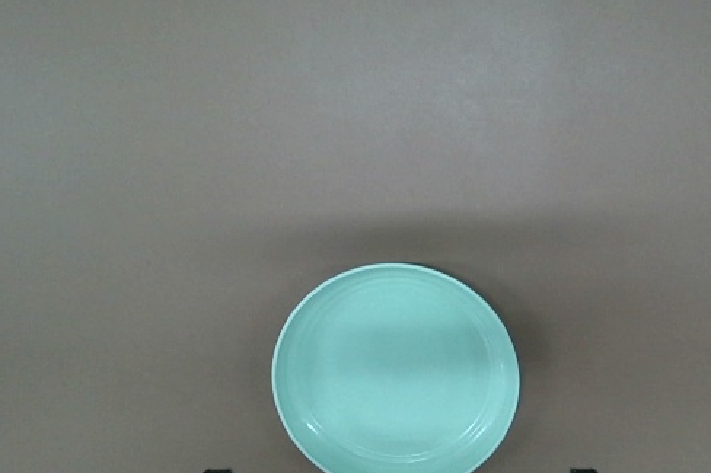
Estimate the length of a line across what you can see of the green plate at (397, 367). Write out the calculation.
True size ≈ 19.5 cm
Opposite edges: (273, 378), (517, 378)
Size in pixels = 517 − 273 = 244 px
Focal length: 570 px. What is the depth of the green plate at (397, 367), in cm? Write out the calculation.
Distance from the camera = focal length × true size ÷ size in pixels = 570 × 19.5 ÷ 244 = 45.6 cm
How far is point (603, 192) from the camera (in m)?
0.44
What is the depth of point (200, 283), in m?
0.46
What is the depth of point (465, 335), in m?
0.46
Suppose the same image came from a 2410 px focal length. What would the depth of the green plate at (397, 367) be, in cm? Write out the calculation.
Distance from the camera = focal length × true size ÷ size in pixels = 2410 × 19.5 ÷ 244 = 192.6 cm
